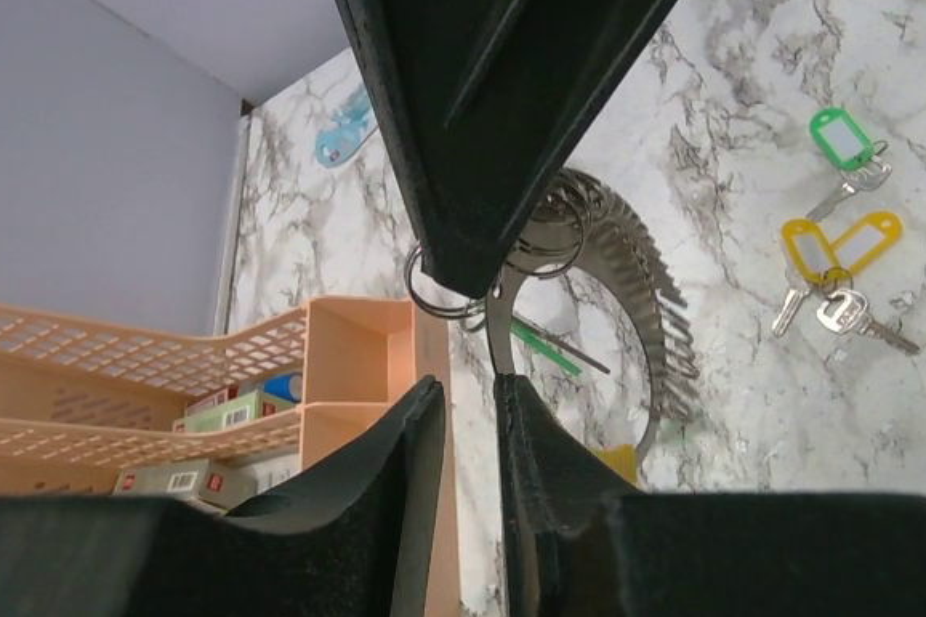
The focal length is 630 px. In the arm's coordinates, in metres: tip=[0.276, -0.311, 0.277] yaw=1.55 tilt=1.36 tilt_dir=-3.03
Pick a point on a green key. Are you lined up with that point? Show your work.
Green key: pixel (835, 130)
Spot straight below the gripper: (741, 513)
Error right in the image ~ 0.097 m
Error up in the image ~ 0.217 m
Image right, in the arm's axes = (cos(yaw), sin(yaw)) = (cos(1.55), sin(1.55)) = (0.021, 1.000)
Image up, in the arm's axes = (-sin(yaw), cos(yaw)) = (-1.000, 0.021)
Move = error right * image right + error up * image up = 0.097 * (0.021, 1.000) + 0.217 * (-1.000, 0.021) = (-0.215, 0.102) m
Target = tip + move = (0.276, -0.311) + (-0.215, 0.102) = (0.061, -0.209) m
Length of the move = sqrt((-0.215)**2 + 0.102**2) = 0.238 m
Lined up (within 0.02 m)? 0.238 >= 0.02, so no
